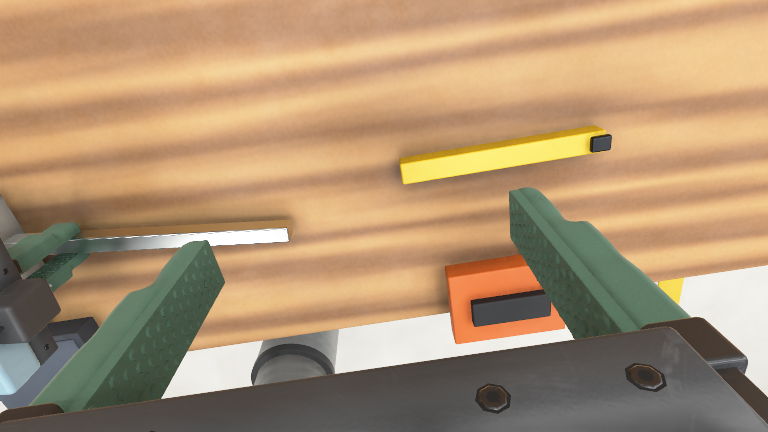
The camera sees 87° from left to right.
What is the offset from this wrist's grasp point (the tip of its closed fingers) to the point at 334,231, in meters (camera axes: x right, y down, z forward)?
(-0.041, 0.007, 0.253)

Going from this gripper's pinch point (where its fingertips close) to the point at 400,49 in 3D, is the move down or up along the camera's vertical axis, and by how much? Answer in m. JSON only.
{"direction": "up", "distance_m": 0.145}

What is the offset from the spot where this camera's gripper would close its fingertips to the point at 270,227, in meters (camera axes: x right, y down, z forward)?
(-0.095, 0.002, 0.219)

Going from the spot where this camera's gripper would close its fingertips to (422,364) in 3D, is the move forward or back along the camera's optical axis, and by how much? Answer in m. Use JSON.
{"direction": "back", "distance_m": 0.089}

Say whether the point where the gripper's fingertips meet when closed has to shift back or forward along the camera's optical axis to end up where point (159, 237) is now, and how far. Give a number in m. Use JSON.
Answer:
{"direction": "forward", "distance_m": 0.218}

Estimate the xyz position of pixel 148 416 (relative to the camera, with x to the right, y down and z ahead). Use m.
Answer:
(-0.037, 0.031, 0.063)

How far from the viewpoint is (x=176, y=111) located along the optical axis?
35.0 centimetres

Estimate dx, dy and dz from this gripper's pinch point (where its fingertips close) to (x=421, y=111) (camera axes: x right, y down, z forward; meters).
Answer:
(0.042, -0.100, 0.203)

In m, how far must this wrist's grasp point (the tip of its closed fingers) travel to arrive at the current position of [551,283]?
0.068

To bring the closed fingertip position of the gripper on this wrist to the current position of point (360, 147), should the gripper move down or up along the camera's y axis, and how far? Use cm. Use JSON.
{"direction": "up", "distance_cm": 7.1}

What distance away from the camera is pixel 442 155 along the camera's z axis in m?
0.358

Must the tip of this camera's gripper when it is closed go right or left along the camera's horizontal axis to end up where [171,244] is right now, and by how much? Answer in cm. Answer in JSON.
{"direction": "left", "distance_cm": 18.7}

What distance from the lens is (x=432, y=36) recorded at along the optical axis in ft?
1.081

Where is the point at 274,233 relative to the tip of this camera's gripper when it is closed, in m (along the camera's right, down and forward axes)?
(-0.092, 0.008, 0.219)

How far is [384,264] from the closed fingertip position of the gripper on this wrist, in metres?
0.275

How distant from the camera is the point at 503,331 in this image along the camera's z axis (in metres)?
0.438

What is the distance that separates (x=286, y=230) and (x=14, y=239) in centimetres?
25.0

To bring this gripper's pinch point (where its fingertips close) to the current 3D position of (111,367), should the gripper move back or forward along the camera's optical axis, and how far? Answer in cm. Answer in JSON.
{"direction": "back", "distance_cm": 5.7}
